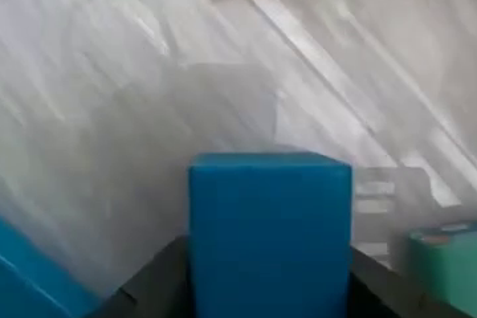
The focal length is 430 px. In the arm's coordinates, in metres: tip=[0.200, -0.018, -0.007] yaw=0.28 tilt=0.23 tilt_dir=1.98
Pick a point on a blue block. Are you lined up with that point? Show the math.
Blue block: pixel (270, 274)
Spot straight below the gripper: (256, 255)
Offset right in the picture: about 0.001 m
Offset up in the picture: about 0.005 m, after correcting for the viewing angle (in raw pixels, the point is below the landing spot)
Picture right, in the arm's axes = (cos(yaw), sin(yaw)) = (cos(0.28), sin(0.28)) = (0.961, 0.276)
Picture up, in the arm's axes = (-sin(yaw), cos(yaw)) = (-0.276, 0.961)
Move = offset right * picture right + offset up * picture up = 0.001 * (0.961, 0.276) + 0.005 * (-0.276, 0.961) = (0.000, 0.005) m
New position = tip + move = (0.200, -0.018) + (0.000, 0.005) = (0.200, -0.013) m
Length of the move = sqrt(0.000^2 + 0.005^2) = 0.005 m
Lined up (within 0.02 m)? 0.005 < 0.02, so yes
